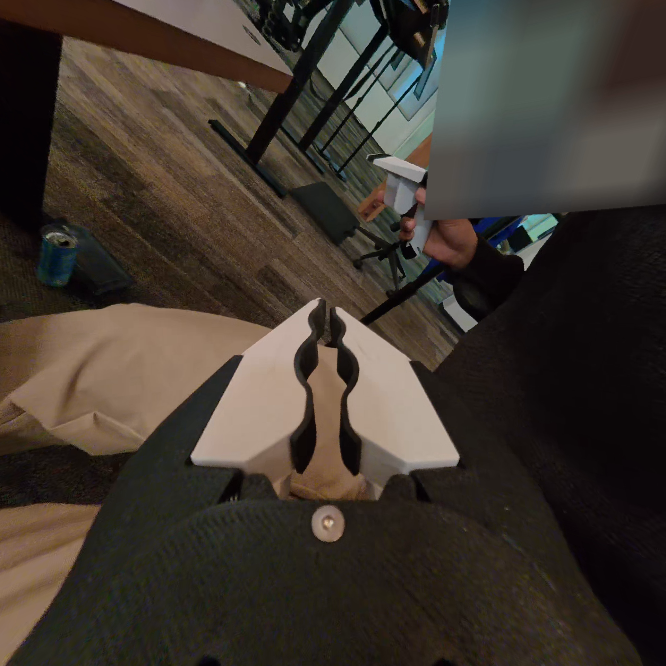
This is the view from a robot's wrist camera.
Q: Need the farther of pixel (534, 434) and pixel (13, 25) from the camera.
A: pixel (13, 25)
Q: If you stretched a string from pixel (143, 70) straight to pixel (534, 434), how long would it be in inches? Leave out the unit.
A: 87.5
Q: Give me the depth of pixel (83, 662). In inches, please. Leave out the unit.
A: 1.4
